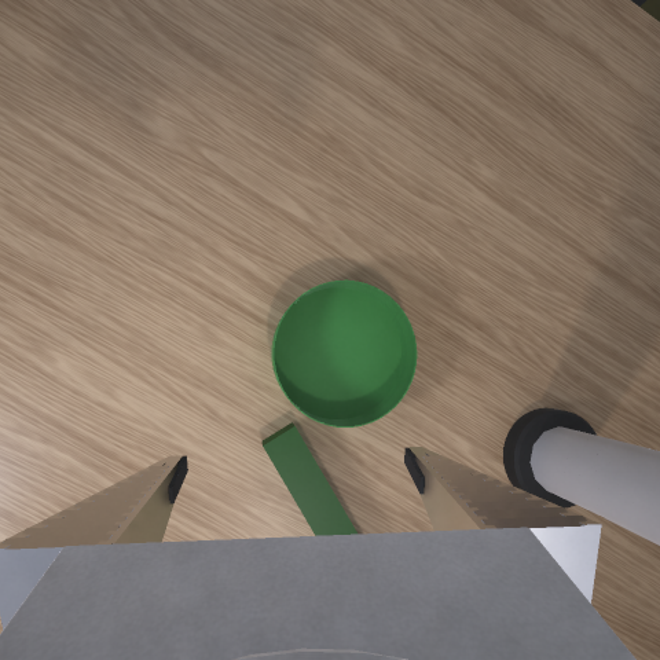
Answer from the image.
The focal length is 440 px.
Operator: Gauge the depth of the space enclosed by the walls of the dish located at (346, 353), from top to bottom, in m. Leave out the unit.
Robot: 0.032
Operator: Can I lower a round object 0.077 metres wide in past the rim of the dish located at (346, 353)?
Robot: Yes.
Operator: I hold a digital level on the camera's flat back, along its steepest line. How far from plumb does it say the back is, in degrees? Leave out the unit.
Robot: 78
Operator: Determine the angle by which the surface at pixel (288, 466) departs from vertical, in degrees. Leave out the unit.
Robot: 90
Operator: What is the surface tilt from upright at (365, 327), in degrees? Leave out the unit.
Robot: 90
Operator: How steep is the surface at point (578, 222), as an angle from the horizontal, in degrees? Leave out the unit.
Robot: 0
